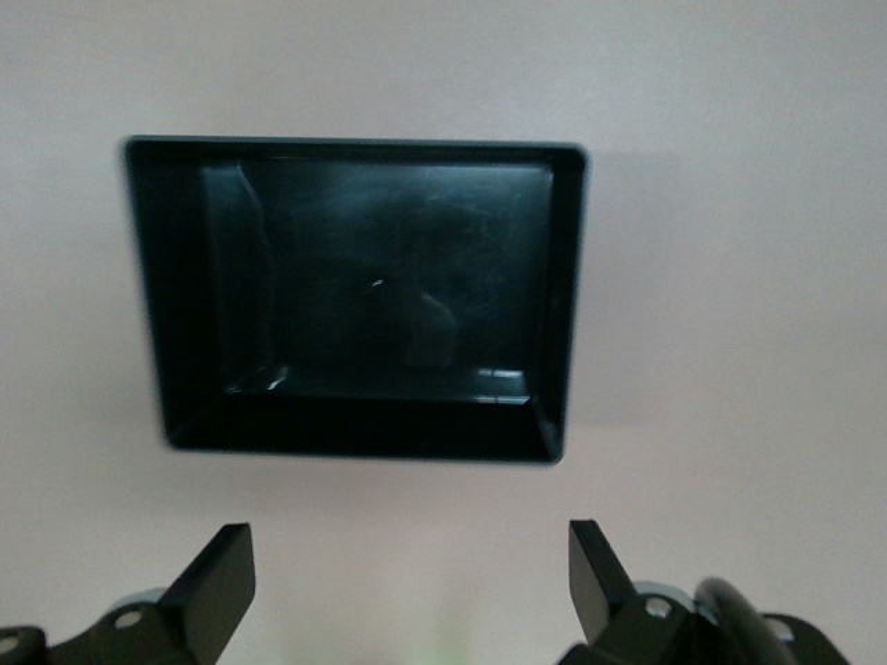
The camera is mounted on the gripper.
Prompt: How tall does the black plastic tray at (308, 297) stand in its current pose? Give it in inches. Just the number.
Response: 3.0

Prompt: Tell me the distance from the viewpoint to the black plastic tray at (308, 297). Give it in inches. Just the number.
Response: 19.3

